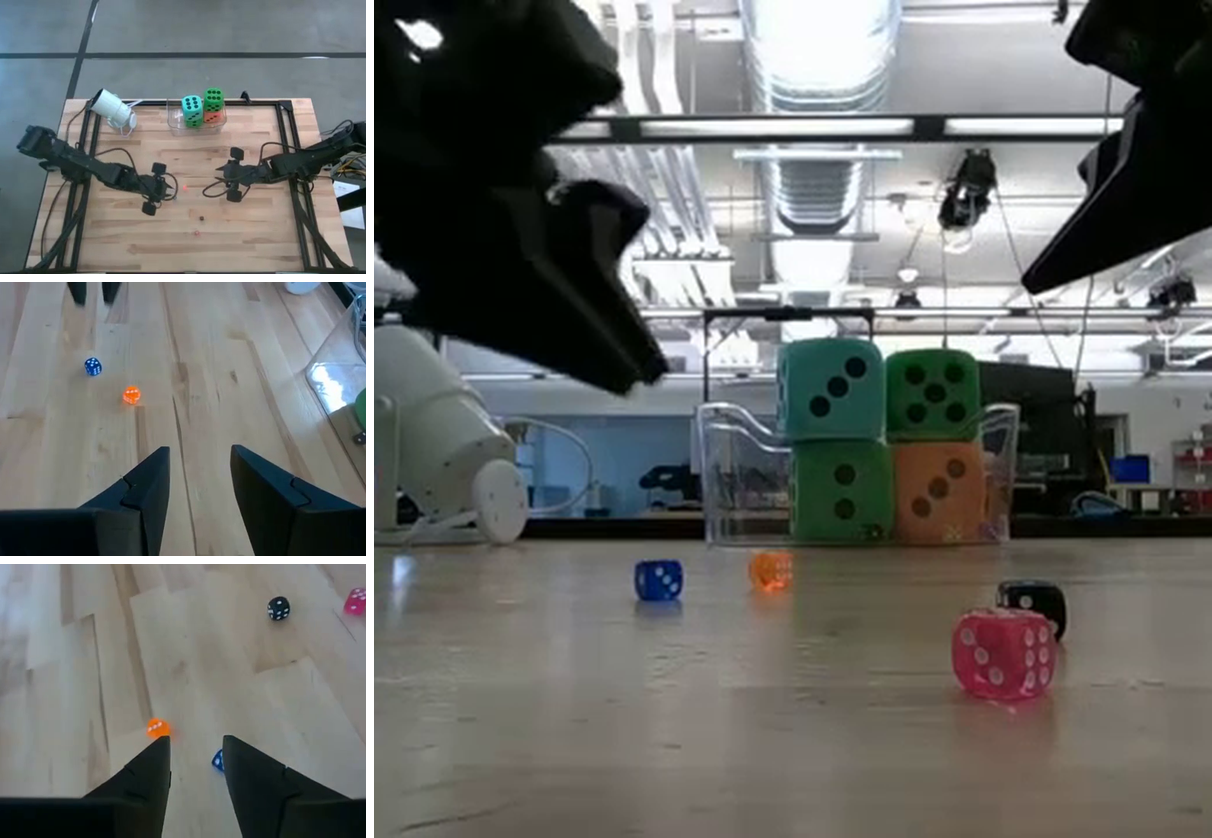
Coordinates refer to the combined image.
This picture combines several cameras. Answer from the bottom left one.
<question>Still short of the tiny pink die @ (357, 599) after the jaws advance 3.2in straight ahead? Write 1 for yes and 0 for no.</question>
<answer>1</answer>
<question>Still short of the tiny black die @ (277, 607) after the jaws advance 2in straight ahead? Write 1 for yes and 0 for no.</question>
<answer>1</answer>
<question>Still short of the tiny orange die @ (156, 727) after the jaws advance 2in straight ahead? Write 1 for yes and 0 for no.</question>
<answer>1</answer>
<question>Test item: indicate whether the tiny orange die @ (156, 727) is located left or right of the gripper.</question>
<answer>left</answer>
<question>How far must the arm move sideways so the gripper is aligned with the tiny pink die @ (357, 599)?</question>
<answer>right: 12.9cm</answer>
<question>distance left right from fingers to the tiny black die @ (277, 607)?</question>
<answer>right: 7.4cm</answer>
